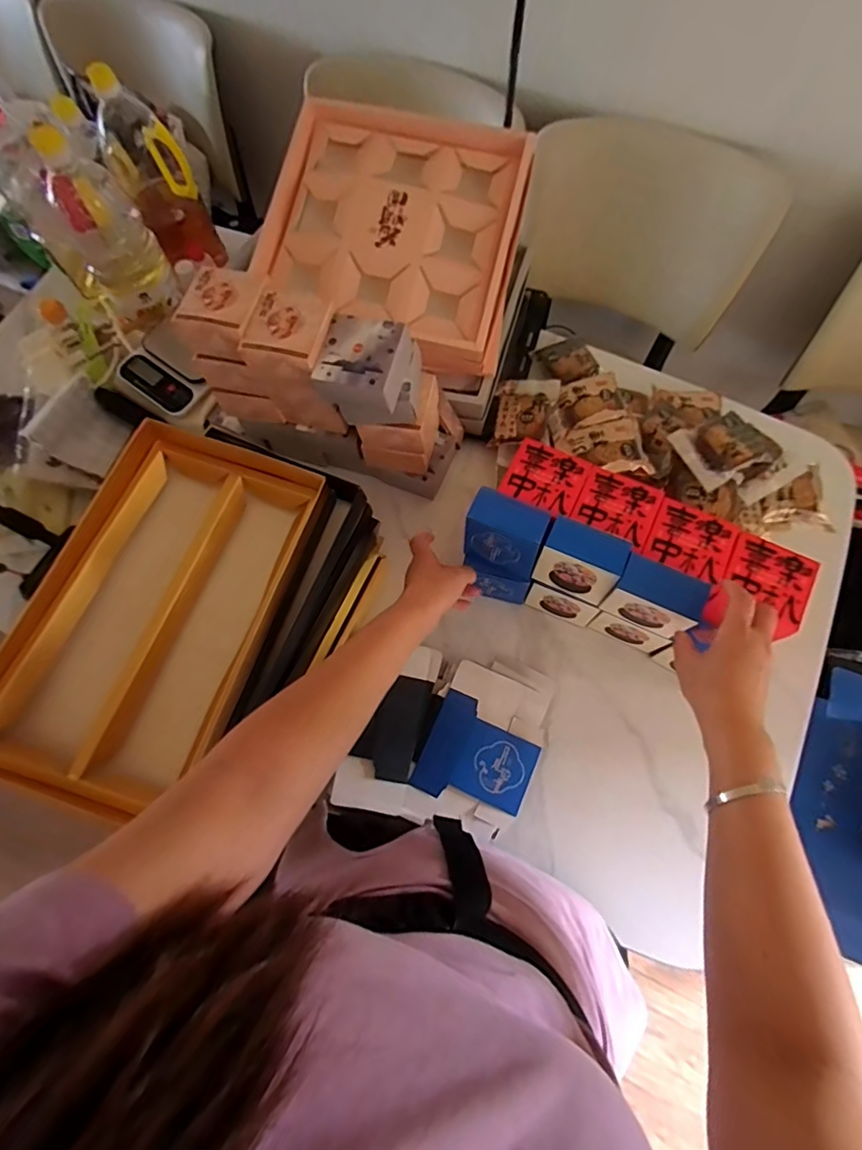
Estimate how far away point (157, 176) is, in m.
0.72
